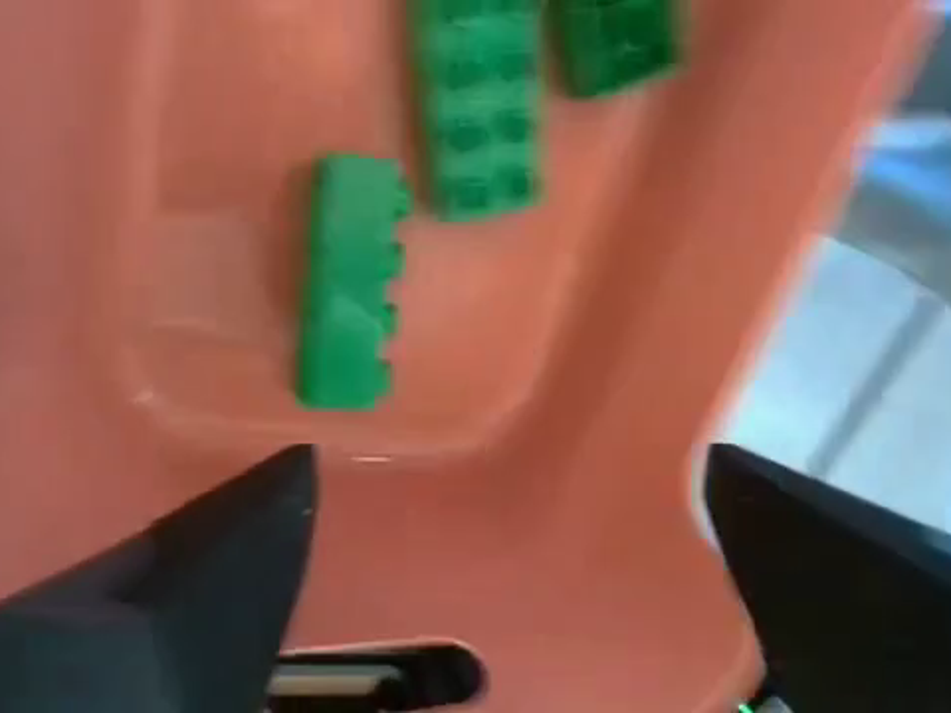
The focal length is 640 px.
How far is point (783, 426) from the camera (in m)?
0.34
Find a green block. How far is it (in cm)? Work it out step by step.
Pixel: (353, 284)
Edge pixels: (340, 408), (364, 156)
Size in the image = sqrt((364 - 340)^2 + (408 - 156)^2) = 253 px
Physical size: about 8.1 cm
Distance = focal length * physical size / size in the image = 640 * 8.1 / 253 = 20.5 cm
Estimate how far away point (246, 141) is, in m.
0.18
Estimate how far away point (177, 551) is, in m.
0.07
